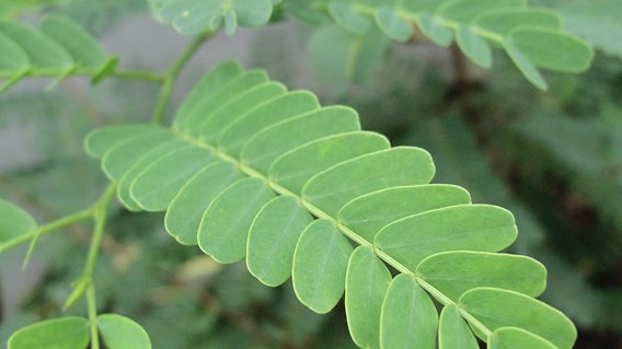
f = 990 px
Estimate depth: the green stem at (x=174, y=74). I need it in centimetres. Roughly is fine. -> around 14 centimetres
